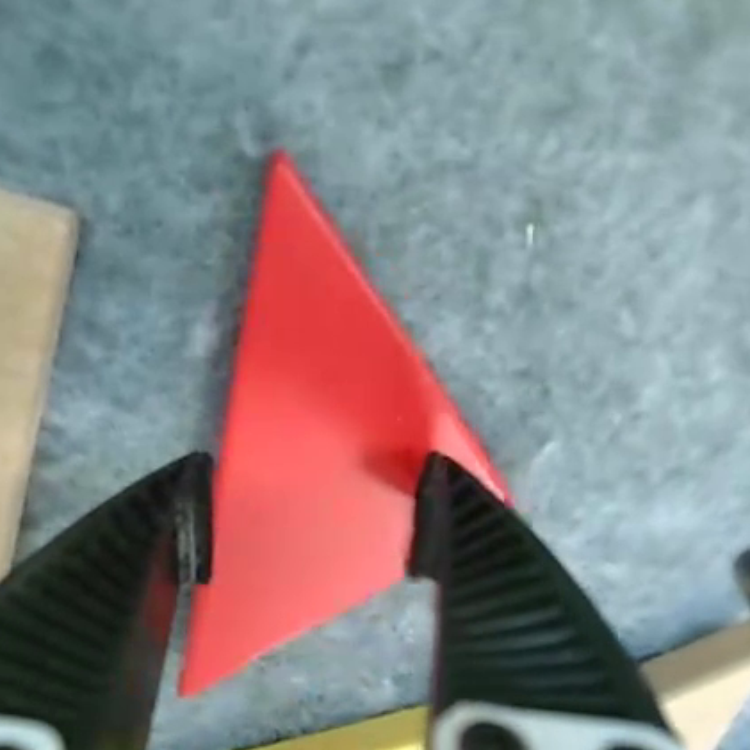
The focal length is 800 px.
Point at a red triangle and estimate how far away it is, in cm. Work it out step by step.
Position in the image: (319, 435)
Opposite edges: (222, 423), (491, 467)
Size in pixels = √((491 − 222)² + (467 − 423)²) = 273 px
Real size ≈ 4.5 cm
Distance = focal length × real size / size in pixels = 800 × 4.5 / 273 = 13.2 cm
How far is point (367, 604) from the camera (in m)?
0.145
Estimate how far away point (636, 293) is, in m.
0.126
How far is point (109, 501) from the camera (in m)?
0.107
